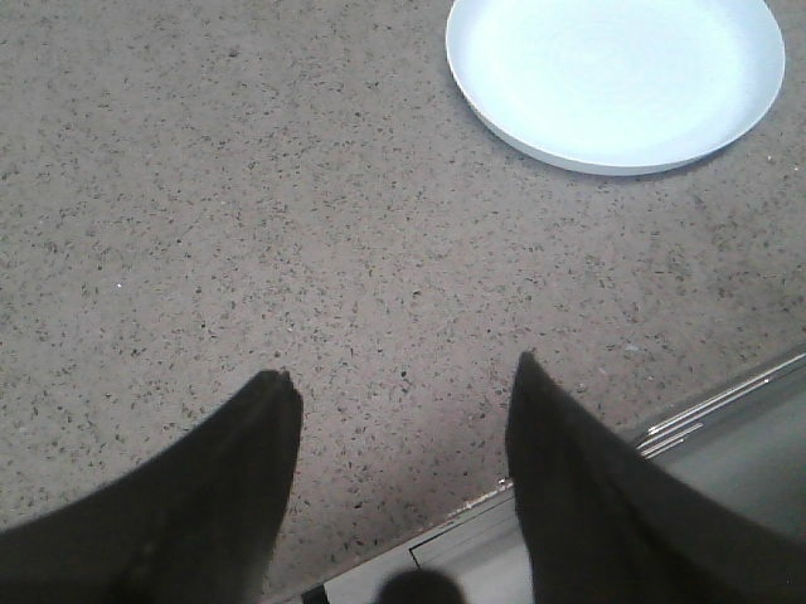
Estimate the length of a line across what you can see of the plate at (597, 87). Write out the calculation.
True size ≈ 16.5 cm
Edge pixels: (460, 87), (780, 87)
Size in pixels = 780 − 460 = 320 px
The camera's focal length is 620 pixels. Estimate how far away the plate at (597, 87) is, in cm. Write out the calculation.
Depth = focal length × true size ÷ size in pixels = 620 × 16.5 ÷ 320 = 32.0 cm
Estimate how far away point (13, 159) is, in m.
0.35
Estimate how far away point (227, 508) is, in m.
0.09
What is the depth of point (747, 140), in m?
0.33
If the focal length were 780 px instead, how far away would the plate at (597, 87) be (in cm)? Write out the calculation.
Depth = focal length × true size ÷ size in pixels = 780 × 16.5 ÷ 320 = 40.2 cm
